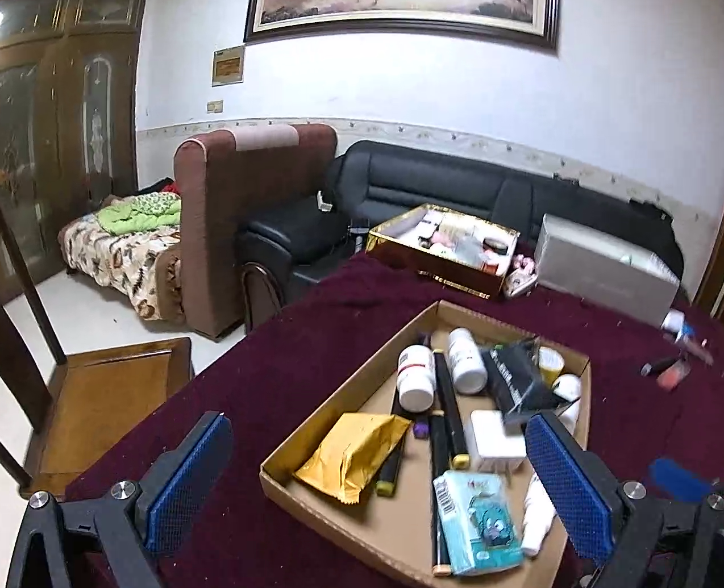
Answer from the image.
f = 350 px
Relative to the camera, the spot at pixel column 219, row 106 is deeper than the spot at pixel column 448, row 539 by 190 cm.
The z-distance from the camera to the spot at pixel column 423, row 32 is 146 cm.
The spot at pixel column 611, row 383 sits 34 cm from the camera.
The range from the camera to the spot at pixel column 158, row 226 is 167 cm.
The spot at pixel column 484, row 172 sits 150 cm from the camera.
